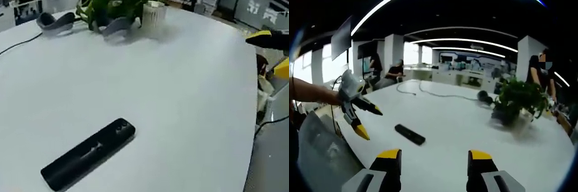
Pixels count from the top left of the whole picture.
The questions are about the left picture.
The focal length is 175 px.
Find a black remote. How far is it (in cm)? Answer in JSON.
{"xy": [88, 154], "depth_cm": 22.7}
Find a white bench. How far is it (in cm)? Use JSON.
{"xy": [187, 118], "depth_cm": 30.7}
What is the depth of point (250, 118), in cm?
32.3
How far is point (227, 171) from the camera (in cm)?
23.1
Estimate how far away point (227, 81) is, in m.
0.426
